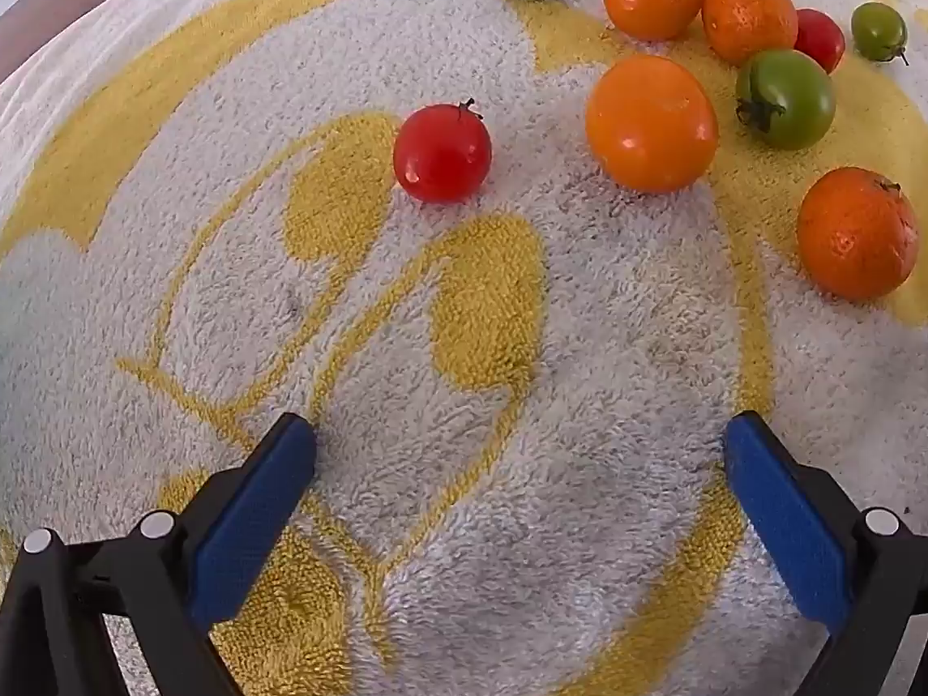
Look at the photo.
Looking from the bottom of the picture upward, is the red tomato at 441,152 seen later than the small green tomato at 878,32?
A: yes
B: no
B: no
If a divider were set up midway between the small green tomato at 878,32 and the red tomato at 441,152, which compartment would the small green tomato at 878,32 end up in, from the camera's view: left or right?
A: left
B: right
B: right
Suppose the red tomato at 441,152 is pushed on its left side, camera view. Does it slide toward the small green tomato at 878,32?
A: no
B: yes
B: yes
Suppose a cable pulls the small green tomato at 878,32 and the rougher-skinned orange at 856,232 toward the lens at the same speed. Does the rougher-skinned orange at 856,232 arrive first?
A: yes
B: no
A: yes
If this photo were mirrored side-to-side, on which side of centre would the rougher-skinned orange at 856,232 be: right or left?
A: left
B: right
A: left
